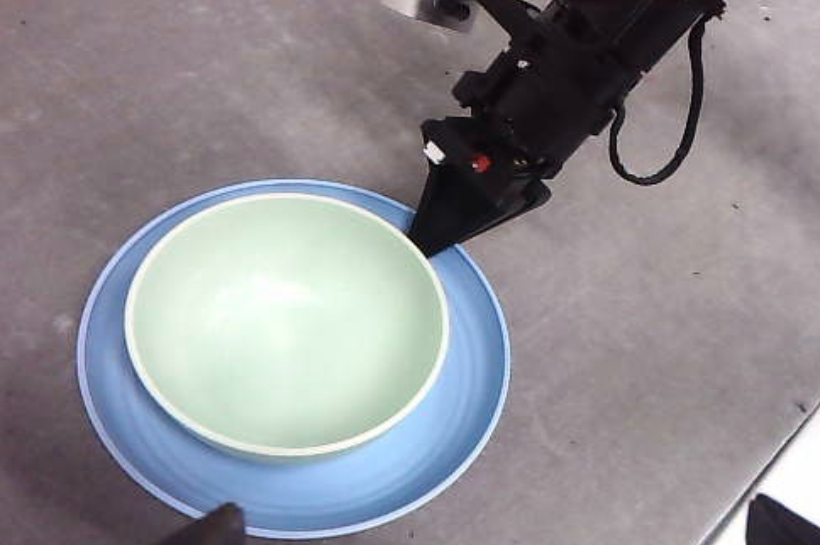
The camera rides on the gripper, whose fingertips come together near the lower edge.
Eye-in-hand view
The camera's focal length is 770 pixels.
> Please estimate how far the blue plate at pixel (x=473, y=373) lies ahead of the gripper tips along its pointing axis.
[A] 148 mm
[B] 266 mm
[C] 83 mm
B
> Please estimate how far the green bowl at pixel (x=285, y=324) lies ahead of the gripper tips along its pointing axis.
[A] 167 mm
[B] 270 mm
B
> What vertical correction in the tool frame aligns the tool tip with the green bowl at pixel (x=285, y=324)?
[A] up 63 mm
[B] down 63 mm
B
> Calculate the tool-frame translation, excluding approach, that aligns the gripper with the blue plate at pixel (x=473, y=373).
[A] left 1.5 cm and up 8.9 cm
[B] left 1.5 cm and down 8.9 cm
B
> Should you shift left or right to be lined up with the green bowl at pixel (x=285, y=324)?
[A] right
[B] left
B
